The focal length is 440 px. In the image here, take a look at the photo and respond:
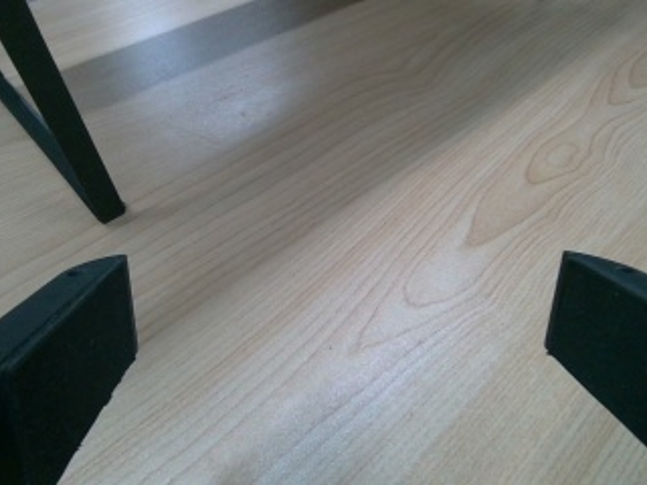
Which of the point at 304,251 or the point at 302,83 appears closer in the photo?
the point at 304,251

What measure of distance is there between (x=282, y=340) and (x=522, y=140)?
16.1 centimetres

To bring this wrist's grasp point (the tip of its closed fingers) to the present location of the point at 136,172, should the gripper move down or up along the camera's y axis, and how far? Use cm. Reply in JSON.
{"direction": "up", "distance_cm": 4.1}

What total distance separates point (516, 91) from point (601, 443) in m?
0.195

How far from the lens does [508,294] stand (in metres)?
0.160

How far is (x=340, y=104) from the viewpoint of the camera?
247mm

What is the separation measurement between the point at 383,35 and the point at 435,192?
0.166 metres

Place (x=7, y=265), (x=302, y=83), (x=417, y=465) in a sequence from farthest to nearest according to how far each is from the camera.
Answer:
(x=302, y=83)
(x=7, y=265)
(x=417, y=465)

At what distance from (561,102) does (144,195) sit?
225mm

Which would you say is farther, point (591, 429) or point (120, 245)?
point (120, 245)

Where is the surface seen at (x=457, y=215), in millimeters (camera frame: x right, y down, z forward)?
(56, -11, 188)

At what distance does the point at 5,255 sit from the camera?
6.64 inches

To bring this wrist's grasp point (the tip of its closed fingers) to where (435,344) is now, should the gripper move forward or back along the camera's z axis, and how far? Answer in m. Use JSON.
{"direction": "forward", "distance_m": 0.032}

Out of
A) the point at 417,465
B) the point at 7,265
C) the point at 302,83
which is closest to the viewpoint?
the point at 417,465

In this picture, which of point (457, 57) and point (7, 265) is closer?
point (7, 265)

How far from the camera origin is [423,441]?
0.411ft

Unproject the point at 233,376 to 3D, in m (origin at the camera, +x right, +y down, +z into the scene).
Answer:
(-0.029, 0.042, 0.137)

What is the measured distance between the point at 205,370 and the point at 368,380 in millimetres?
52

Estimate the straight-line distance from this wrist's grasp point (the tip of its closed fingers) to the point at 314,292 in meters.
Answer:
0.047

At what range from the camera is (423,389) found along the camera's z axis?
136 millimetres

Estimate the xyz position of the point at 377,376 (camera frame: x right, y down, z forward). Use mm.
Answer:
(16, 42, 138)

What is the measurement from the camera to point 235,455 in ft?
0.396

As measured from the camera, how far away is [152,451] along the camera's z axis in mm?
120

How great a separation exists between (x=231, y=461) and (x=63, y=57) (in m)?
0.296

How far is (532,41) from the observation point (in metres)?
0.301

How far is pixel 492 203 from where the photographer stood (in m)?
0.193

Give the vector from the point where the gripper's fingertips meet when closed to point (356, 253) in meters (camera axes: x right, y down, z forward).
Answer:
(0.011, -0.003, 0.058)
